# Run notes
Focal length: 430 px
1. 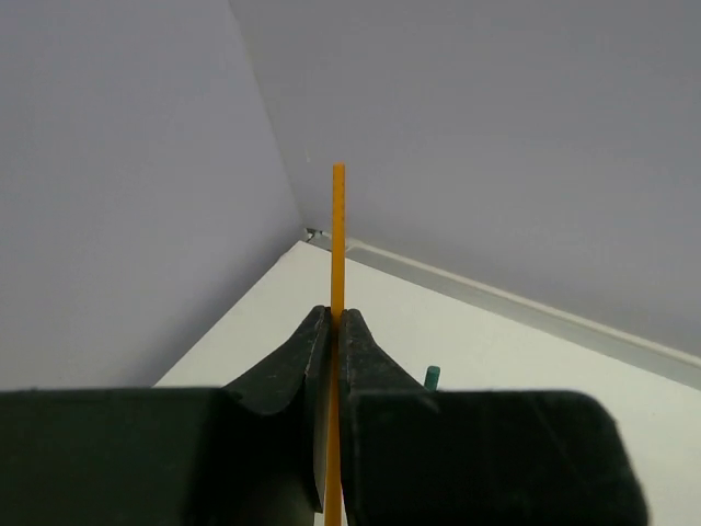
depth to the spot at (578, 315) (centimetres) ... 39.2
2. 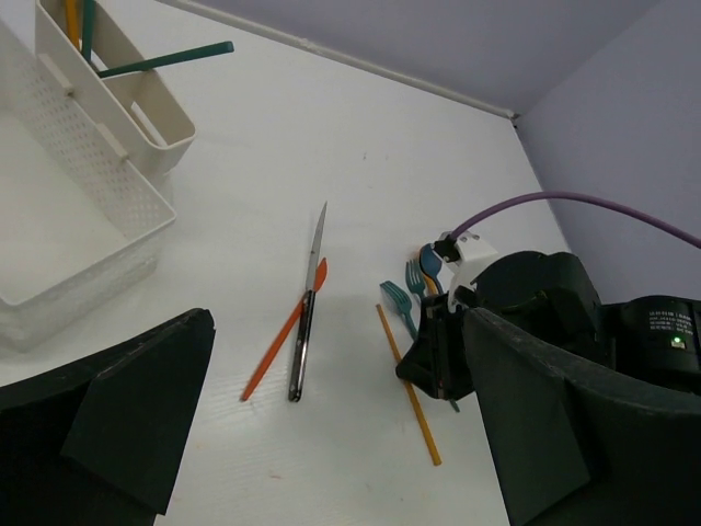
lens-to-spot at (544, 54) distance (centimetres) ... 81.3
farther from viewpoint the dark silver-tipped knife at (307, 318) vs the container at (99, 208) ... dark silver-tipped knife
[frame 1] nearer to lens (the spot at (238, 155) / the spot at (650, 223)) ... spot at (650, 223)
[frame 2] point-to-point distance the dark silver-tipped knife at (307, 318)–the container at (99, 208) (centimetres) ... 21.9
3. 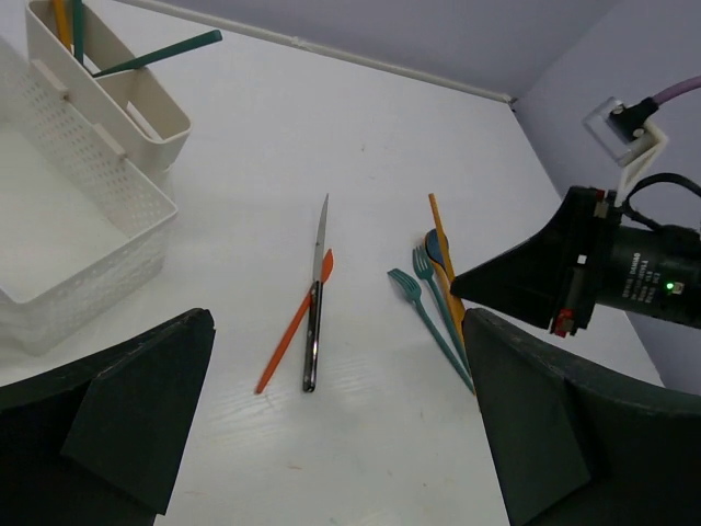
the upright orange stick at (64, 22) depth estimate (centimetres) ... 29.7
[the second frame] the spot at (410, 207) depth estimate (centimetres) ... 62.5
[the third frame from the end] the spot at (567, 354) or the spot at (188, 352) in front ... spot at (567, 354)
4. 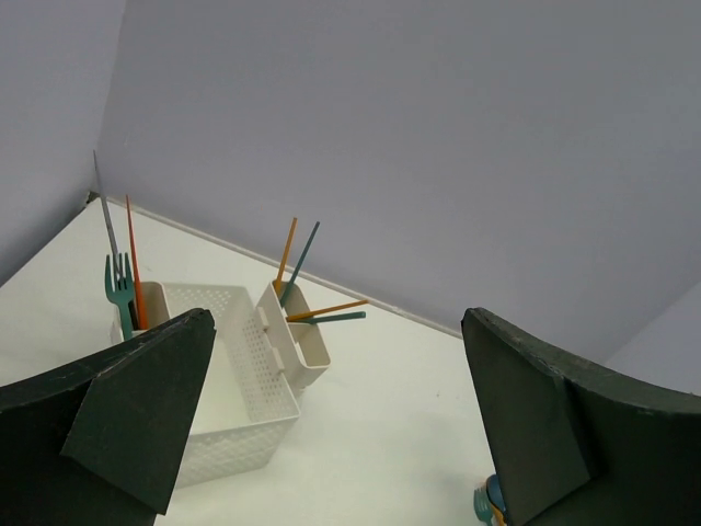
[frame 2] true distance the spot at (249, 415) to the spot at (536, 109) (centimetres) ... 90.7
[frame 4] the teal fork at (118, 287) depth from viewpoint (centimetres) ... 35.7
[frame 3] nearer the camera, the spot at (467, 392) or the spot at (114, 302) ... spot at (114, 302)
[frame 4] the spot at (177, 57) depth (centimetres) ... 61.7
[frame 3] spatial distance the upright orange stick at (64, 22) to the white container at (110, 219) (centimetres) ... 15.6
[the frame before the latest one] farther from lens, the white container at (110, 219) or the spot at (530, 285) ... white container at (110, 219)
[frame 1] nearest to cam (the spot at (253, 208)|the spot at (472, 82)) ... spot at (472, 82)
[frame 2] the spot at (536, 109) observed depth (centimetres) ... 95.7
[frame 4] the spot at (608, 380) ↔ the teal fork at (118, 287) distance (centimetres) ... 37.0
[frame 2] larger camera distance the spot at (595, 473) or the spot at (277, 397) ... spot at (277, 397)
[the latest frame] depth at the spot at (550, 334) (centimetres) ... 98.0
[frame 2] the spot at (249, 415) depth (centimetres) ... 38.6
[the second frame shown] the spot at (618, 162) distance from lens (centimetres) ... 81.4
